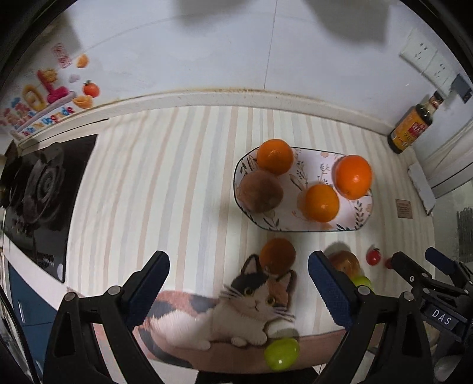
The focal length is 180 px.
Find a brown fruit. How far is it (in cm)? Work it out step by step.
Pixel: (260, 192)
Endpoints: (240, 201), (279, 182)
Apparent span = sqrt((279 - 240)^2 + (201 - 182)^2) = 43 px
True span ≈ 6.3 cm
Depth = focal length * true span / apparent span = 180 * 6.3 / 43 = 26.4 cm
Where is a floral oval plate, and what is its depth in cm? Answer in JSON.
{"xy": [311, 168], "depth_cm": 32.7}
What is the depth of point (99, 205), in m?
0.304
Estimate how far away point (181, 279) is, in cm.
26.8
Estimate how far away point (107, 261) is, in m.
0.269
